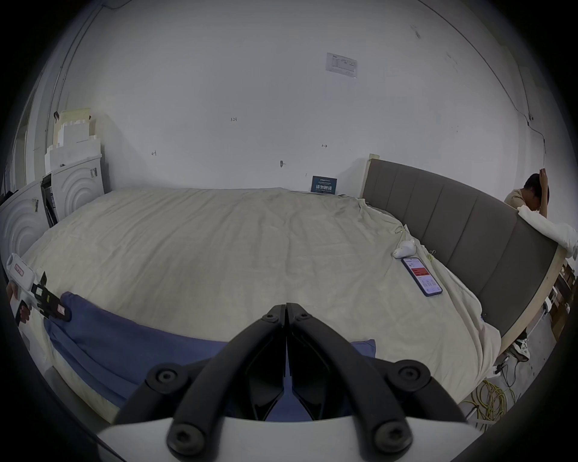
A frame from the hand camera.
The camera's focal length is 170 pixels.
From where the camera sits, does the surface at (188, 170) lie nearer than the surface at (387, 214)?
No.
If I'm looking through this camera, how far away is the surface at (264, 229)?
Roughly 57.8cm from the viewpoint.
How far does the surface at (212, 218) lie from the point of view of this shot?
The surface at (212, 218) sits about 60.8cm away.
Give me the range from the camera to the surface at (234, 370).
I'd say 4.6cm.
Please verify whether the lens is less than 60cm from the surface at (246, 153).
No.
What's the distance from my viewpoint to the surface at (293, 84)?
It's about 82.6cm away.
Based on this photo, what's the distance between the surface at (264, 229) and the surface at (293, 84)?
Roughly 97.0cm.
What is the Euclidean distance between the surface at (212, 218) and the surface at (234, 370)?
It comes to 63.2cm.
